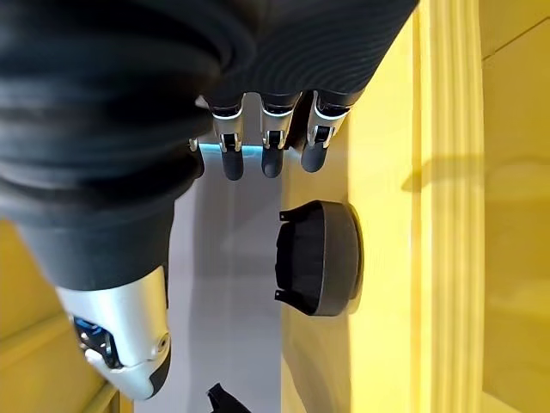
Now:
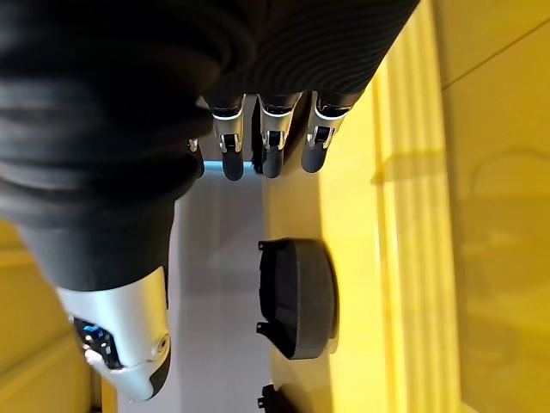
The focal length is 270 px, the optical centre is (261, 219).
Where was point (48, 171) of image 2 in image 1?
on the gripper
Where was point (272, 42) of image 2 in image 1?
on the gripper
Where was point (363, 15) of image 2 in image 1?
on the gripper
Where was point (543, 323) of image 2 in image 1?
out of view
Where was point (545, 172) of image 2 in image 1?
out of view
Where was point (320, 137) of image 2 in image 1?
on the gripper
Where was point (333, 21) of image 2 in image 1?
on the gripper
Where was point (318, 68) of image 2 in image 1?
on the gripper
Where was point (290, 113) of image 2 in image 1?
on the gripper
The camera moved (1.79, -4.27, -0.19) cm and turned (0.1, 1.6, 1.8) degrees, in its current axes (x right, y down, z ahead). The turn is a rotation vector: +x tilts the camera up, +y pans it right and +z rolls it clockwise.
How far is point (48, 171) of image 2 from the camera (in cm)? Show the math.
In image 1: it moves with the camera, so can't triangulate
Depth ≈ 4.7 cm
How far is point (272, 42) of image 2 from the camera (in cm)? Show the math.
In image 1: it moves with the camera, so can't triangulate
Depth ≈ 6.6 cm
